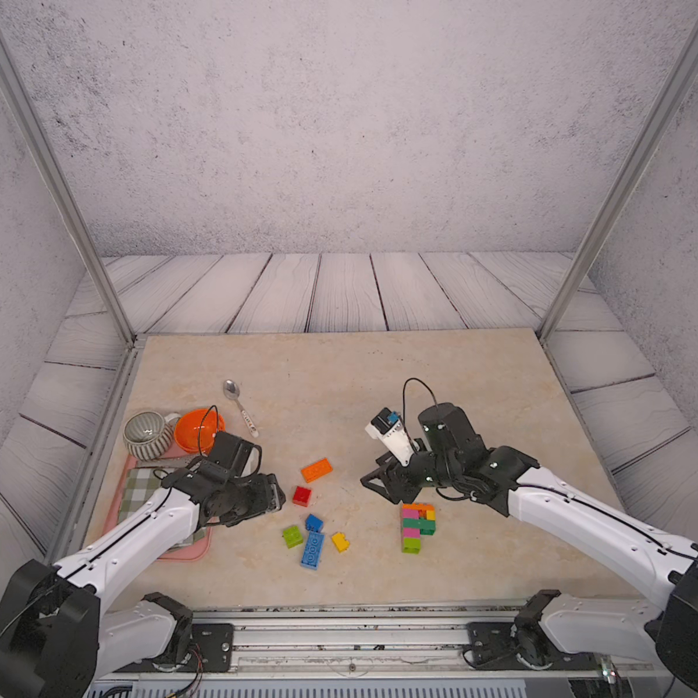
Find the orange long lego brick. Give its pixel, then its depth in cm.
(322, 467), 96.8 cm
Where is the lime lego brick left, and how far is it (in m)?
(293, 536), 0.859 m
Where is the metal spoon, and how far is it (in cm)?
(231, 387), 109.5 cm
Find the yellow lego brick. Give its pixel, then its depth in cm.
(341, 544), 85.6 cm
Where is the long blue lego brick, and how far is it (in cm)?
(314, 544), 84.7 cm
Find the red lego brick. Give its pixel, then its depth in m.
(302, 495), 0.913 m
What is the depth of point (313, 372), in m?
1.16
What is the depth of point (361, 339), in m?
1.23
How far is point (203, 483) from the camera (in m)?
0.62
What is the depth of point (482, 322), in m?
1.26
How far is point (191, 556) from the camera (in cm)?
84.6
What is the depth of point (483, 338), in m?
1.24
